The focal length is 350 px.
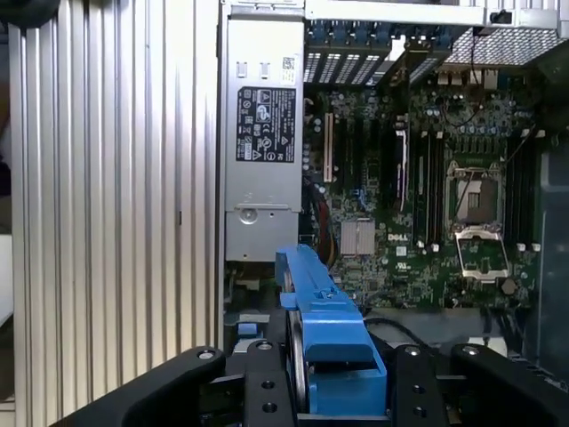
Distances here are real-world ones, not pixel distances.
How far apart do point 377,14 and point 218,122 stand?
16.7 centimetres

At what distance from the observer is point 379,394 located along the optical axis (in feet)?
0.34

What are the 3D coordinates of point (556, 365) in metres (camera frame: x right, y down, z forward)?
(0.349, 0.188, 0.447)

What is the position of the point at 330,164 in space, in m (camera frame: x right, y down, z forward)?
(0.058, -0.069, 0.447)

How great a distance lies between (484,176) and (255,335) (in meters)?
0.36

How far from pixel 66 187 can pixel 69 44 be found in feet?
0.64

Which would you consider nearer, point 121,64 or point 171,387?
point 171,387

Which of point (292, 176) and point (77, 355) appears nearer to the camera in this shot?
point (292, 176)

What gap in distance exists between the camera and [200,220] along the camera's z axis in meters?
0.49

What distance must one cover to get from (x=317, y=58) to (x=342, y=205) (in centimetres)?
18.3

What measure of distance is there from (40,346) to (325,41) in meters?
0.54

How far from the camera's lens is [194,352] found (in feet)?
0.35

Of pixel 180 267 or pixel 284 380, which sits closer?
pixel 284 380

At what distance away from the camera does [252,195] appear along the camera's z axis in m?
0.31

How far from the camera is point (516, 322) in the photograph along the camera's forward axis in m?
0.48

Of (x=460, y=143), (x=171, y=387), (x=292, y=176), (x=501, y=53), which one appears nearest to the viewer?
(x=171, y=387)

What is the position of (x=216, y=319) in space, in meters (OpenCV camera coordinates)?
(-0.061, 0.091, 0.315)

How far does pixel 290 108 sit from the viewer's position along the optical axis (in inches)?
12.18

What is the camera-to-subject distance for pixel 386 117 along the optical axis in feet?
1.51

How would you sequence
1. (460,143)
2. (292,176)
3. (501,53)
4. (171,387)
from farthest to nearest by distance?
1. (460,143)
2. (501,53)
3. (292,176)
4. (171,387)

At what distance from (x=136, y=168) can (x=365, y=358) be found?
45.1 centimetres

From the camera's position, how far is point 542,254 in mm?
464

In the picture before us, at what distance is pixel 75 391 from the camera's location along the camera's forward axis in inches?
19.16
